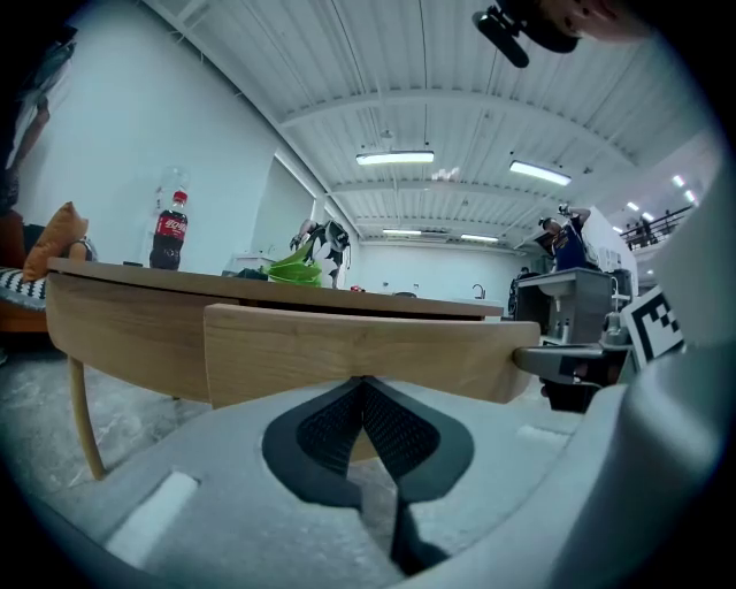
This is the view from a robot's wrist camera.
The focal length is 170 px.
Out of pixel (x=273, y=358) and pixel (x=452, y=151), which is closer in?
Answer:
Pixel (x=273, y=358)
Which object has the greater depth, pixel (x=384, y=184) or pixel (x=278, y=361)?
Answer:
Pixel (x=384, y=184)
what is distance of pixel (x=366, y=145) to the camera
Round it.
Answer:
2.3 metres
How far away does pixel (x=478, y=238) sit from the point where this was shot? Round it.
Answer:
4.4 metres
